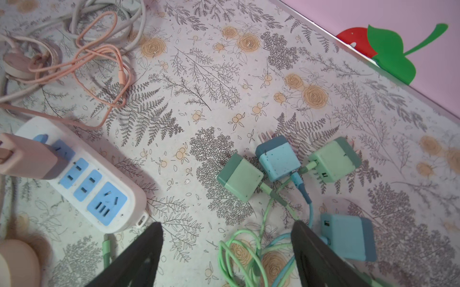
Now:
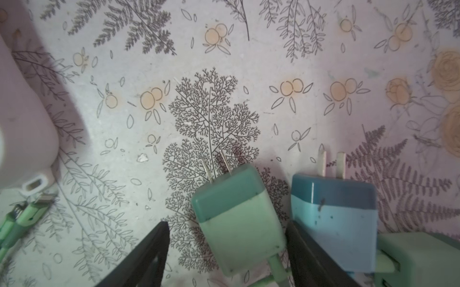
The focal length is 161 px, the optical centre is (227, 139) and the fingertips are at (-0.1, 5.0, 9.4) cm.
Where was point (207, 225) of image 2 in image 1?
[227, 183]
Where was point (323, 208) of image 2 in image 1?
[266, 153]
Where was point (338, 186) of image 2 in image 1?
[269, 142]
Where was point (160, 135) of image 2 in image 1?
[191, 167]
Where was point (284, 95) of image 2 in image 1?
[235, 122]
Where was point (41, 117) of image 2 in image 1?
[135, 186]
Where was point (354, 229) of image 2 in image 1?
[283, 153]
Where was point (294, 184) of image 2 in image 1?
[256, 153]
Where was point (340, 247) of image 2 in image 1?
[281, 163]
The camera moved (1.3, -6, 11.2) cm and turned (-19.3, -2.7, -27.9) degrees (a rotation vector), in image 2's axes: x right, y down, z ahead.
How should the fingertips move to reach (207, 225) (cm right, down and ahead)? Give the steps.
In image 1: (227, 183)
Lens distortion: small
Without the rotation = (227, 183) rotated by (19.3, 2.7, 27.9) degrees = (227, 127)
Shift in y = 127 − 225 = -98 px
Pixels from centre = 127 − 139 = -12 px
Depth = (focal length × move down − pixels from centre × move ahead) / shift = (161 × (-6) − (-12) × 11.2) / (-98) = (-966 − (-134.4)) / (-98) = -831.6 / (-98) = 8.5 cm
Right of the camera ≈ -1.0 cm
Down from the camera ≈ 4.2 cm
Offset = (right, down, depth) − fingertips = (-1.0, 4.2, 8.5) − (-0.1, 5.0, 9.4) = (-0.9, -0.8, -0.9) cm
Is that point where the fingertips would close? maybe
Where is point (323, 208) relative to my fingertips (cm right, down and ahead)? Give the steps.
In image 1: (266, 153)
Lens distortion: small
Without the rotation = (266, 153) rotated by (19.3, 2.7, 27.9) degrees = (276, 119)
Shift in y = 119 − 208 = -89 px
Pixels from centre = 119 − 139 = -20 px
Depth = (focal length × move down − pixels from centre × move ahead) / shift = (161 × (-6) − (-20) × 11.2) / (-89) = (-966 − (-224)) / (-89) = -742 / (-89) = 8.3 cm
Right of the camera ≈ 5.0 cm
Down from the camera ≈ 3.3 cm
Offset = (right, down, depth) − fingertips = (5.0, 3.3, 8.3) − (-0.1, 5.0, 9.4) = (5.1, -1.7, -1.1) cm
Is that point where the fingertips would close? no
